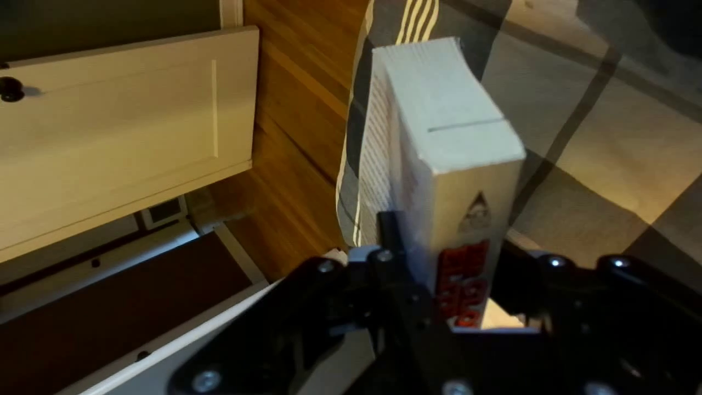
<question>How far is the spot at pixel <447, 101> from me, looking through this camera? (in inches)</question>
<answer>4.7</answer>
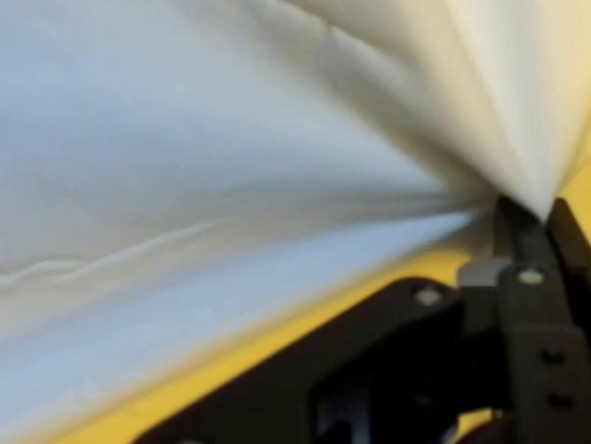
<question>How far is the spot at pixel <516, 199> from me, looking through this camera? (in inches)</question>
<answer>6.3</answer>
